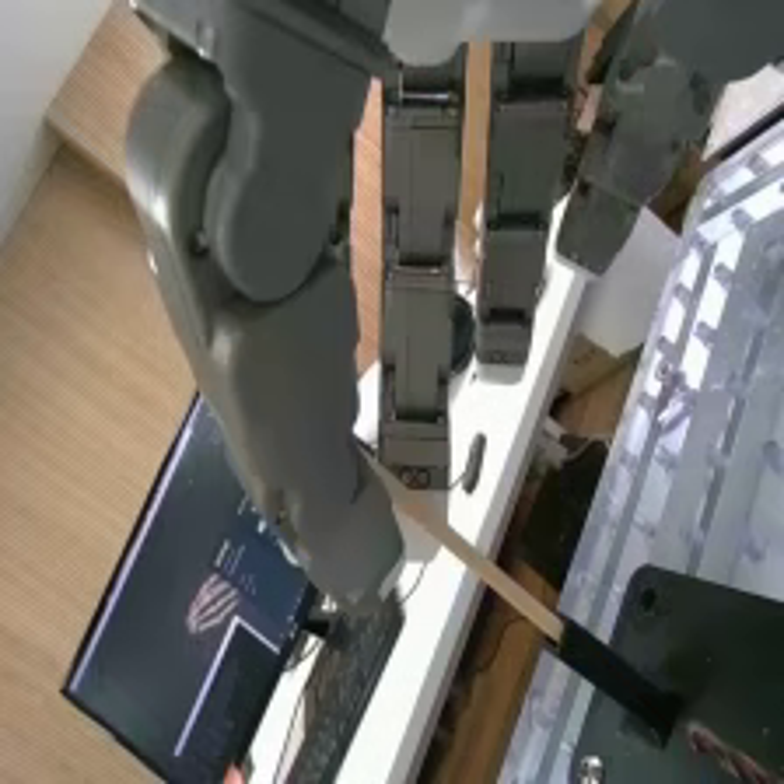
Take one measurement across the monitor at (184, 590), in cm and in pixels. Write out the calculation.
Physical span ≈ 32.3 cm
Edges: (121, 562), (293, 640)
Span in the image = sqrt((293 - 121)^2 + (640 - 562)^2) = 189 px
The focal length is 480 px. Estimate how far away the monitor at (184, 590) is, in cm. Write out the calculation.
Depth = focal length * physical span / span in the image = 480 * 32.3 / 189 = 82.0 cm
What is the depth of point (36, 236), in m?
2.42
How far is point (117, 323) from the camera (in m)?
2.48
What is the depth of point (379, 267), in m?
2.59
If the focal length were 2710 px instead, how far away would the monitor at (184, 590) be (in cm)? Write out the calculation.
Depth = focal length * physical span / span in the image = 2710 * 32.3 / 189 = 463.1 cm
